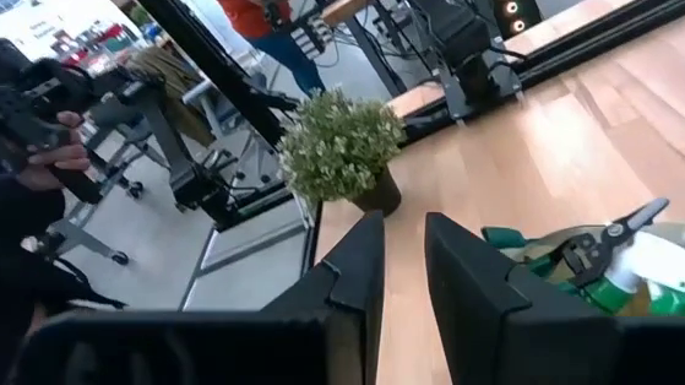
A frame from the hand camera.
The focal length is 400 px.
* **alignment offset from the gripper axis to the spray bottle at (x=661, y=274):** 16.7 cm to the right, then 9.3 cm down
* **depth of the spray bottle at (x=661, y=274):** 24.1 cm
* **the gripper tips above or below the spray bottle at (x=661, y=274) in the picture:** above
